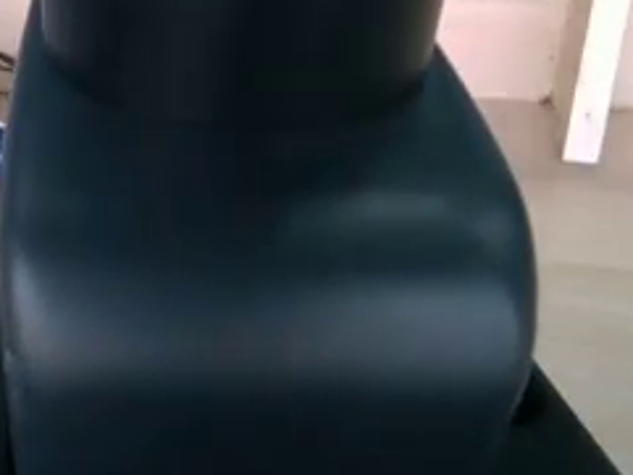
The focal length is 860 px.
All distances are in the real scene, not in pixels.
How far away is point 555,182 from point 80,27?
0.45m

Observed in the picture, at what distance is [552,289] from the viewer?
39.7cm

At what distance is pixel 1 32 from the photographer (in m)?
0.66

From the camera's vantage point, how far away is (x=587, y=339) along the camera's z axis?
14.35 inches

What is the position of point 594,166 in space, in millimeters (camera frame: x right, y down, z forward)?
(146, -39, 512)

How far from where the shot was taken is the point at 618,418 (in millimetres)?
324

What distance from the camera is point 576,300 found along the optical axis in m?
0.39

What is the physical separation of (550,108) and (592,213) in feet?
0.49

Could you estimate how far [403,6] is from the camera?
0.06 m

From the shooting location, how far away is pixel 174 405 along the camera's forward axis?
0.06 m

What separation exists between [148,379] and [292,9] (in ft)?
0.09

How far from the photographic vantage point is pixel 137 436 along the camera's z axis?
6.1 cm

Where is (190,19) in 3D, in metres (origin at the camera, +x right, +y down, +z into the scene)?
(-0.009, -0.015, 0.059)

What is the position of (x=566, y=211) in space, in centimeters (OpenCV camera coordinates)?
(11.8, -1.3, 46.2)

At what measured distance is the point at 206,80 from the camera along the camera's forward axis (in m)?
0.06
